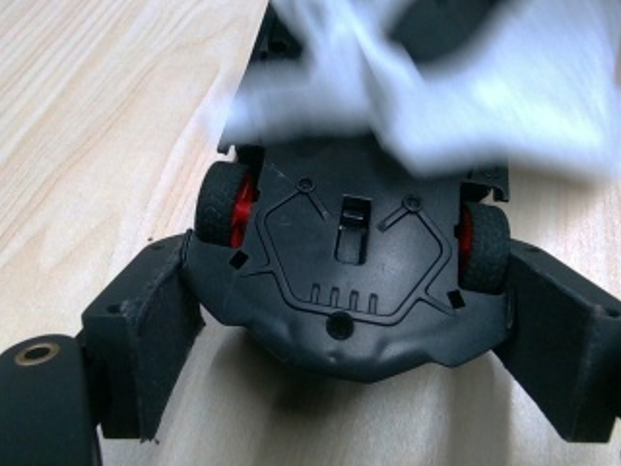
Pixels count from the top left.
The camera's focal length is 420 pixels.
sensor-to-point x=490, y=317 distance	7.5 centimetres.
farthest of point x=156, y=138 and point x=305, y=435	Point x=156, y=138.
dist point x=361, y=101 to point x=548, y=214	7.6 centimetres.
